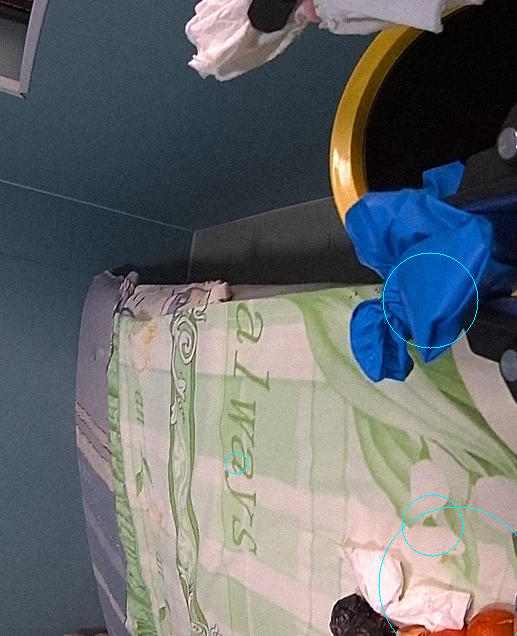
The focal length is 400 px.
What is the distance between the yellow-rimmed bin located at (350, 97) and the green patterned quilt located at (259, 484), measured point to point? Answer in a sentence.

I'd say 43.7cm.

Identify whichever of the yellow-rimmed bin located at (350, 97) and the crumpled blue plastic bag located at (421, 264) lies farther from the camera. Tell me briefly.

The yellow-rimmed bin, by depth.

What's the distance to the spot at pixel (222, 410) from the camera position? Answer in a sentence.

The camera is 53.6cm from the spot at pixel (222, 410).

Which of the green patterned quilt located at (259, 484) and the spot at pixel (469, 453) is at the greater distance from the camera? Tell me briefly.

Probably the green patterned quilt located at (259, 484).

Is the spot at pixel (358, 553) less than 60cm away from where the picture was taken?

yep

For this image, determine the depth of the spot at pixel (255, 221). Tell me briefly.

Estimated at 140.3cm.

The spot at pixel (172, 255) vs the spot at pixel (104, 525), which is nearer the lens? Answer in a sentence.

Pretty sure it's the spot at pixel (104, 525).

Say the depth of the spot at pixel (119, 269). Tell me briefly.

About 163.3cm from the camera.

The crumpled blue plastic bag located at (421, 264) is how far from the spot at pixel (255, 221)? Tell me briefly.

135.4cm or so.

